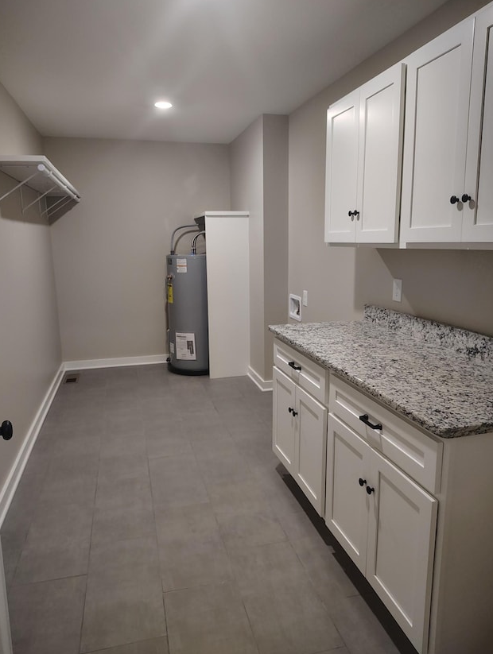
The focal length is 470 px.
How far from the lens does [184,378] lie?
4.82 meters

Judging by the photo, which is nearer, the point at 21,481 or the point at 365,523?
the point at 365,523

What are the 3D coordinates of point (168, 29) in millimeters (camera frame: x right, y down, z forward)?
(-396, -1506, 2388)

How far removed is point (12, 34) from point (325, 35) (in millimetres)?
1620

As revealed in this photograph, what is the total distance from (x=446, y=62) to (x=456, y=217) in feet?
1.84

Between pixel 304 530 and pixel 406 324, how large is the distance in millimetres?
1167

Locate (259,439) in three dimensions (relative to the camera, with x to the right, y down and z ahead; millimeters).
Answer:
(93, 800, 3380)

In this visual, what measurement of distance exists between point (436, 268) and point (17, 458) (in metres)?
2.65

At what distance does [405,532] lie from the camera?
4.96 feet

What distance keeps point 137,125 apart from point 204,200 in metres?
1.13

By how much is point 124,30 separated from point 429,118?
5.26 feet

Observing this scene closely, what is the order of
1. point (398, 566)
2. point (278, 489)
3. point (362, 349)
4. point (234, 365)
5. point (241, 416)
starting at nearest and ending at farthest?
point (398, 566) → point (362, 349) → point (278, 489) → point (241, 416) → point (234, 365)

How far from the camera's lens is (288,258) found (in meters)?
4.27

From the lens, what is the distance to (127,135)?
15.5 feet

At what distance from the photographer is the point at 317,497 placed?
2.23 meters

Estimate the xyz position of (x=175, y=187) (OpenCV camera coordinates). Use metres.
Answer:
(-0.77, -1.52, 5.14)

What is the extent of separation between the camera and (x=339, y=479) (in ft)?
6.59

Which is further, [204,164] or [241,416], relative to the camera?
[204,164]

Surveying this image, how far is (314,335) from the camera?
250 centimetres

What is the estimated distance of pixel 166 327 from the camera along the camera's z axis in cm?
536

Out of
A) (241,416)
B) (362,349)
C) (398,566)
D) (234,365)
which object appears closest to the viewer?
(398,566)

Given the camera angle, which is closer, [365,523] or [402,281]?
[365,523]

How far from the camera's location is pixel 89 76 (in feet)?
9.99
